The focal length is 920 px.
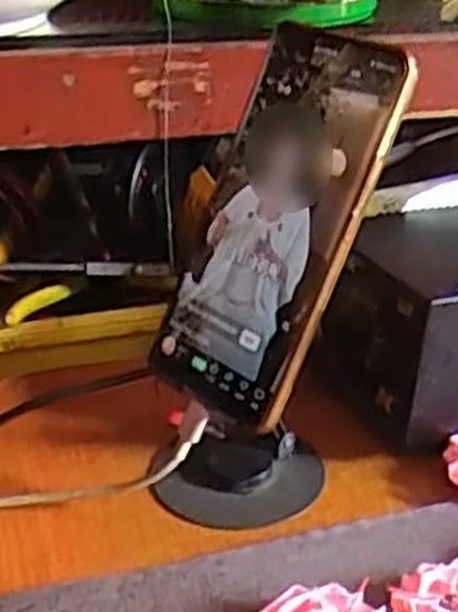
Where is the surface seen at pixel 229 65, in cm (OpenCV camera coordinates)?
(0.1, -12.7, 49.0)

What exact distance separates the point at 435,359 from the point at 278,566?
12.0 centimetres

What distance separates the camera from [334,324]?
1.549 feet

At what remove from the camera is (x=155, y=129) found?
49.0 cm

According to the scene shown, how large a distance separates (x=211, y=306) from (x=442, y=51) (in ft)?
0.724

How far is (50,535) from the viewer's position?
40.7 centimetres

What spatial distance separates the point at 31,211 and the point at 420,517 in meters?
0.364

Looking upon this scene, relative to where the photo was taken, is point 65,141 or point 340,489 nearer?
point 340,489

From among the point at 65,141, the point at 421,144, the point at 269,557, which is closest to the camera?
the point at 269,557

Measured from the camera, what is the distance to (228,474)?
434 mm

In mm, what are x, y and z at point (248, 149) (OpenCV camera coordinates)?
(9, -69, 406)

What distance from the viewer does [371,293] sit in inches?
18.28

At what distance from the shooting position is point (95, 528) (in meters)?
0.406

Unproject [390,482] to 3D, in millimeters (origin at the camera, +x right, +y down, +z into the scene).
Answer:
(78, 85, 436)

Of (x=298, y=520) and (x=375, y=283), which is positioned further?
(x=375, y=283)

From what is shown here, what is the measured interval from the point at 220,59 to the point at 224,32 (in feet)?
0.103

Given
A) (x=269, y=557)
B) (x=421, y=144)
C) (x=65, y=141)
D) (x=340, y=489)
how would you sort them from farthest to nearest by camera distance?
1. (x=421, y=144)
2. (x=65, y=141)
3. (x=340, y=489)
4. (x=269, y=557)

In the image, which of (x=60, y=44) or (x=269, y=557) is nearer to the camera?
(x=269, y=557)

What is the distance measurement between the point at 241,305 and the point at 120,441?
0.391 ft

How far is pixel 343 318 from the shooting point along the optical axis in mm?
470

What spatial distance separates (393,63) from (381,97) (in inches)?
0.57

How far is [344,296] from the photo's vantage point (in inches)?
18.55

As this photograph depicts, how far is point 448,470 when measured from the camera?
0.425 metres
